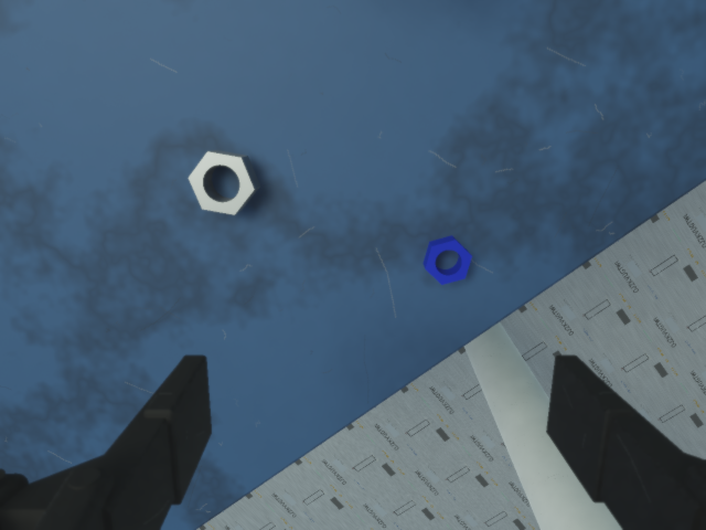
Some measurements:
Between the nut at [452, 272] and the spot at pixel [289, 74], how far is it, in centimeters?
11.6 cm
Between the spot at pixel [652, 61] and the spot at pixel [241, 62], how far is it, in centimeters?
17.8 cm
Between the spot at pixel [467, 509] and the spot at pixel [562, 51], how far is it, in centimeters?
141.8 cm
Between the spot at pixel [446, 159] and the spot at pixel [245, 350], how far is it, in centimeters?
13.8 cm
the depth at the spot at pixel [562, 51], in centimeters?
21.9 cm
Is the nut at [452, 272] in front of the spot at pixel [467, 509], as seen from the camera? Reply YES or NO.
YES
The spot at pixel [245, 350] or the spot at pixel [289, 74]: which one is farther away from the camera?
The spot at pixel [245, 350]
Compute the depth of the spot at pixel [241, 62] in camera coordinates. Use centimeters.
22.5 cm
